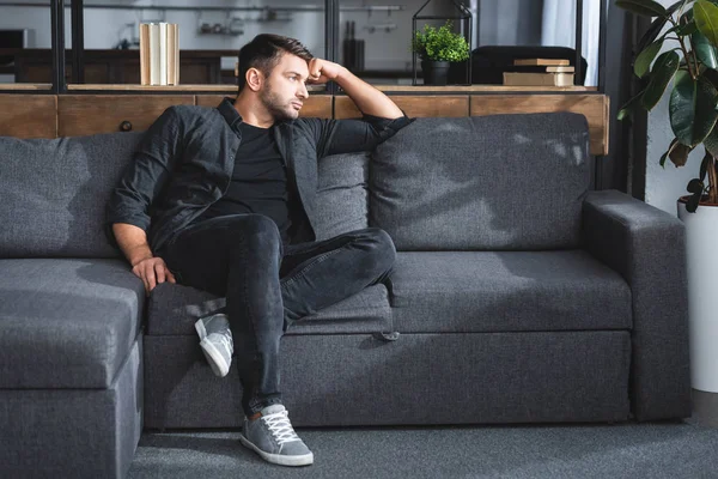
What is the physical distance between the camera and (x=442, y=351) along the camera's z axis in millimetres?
2715

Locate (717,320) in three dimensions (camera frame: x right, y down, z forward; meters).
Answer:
(1.02, 0.23, 2.88)

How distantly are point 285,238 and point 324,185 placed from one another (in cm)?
29

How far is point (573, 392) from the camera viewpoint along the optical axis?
2.75 meters

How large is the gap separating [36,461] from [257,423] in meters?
0.53

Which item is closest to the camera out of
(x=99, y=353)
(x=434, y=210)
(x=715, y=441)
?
(x=99, y=353)

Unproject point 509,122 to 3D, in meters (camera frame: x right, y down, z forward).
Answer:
(0.49, -0.38, 3.31)

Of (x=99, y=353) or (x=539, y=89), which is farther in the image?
(x=539, y=89)

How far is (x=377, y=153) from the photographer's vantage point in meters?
3.28

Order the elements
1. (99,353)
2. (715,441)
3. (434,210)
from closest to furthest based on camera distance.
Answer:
(99,353)
(715,441)
(434,210)

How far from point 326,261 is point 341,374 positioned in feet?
1.00

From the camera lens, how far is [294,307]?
2.62 metres

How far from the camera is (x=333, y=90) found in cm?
345

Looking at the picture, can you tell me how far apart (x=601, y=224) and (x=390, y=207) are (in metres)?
0.65

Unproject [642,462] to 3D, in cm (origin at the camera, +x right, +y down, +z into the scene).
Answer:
(70, 55, 251)

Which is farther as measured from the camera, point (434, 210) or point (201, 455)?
point (434, 210)

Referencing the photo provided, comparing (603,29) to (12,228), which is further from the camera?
(603,29)

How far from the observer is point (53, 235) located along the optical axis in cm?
300

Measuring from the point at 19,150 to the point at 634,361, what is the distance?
1.91 m

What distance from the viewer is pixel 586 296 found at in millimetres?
2725

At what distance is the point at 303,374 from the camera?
2695mm

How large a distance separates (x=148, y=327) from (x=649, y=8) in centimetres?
184

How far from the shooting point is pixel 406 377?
2719mm
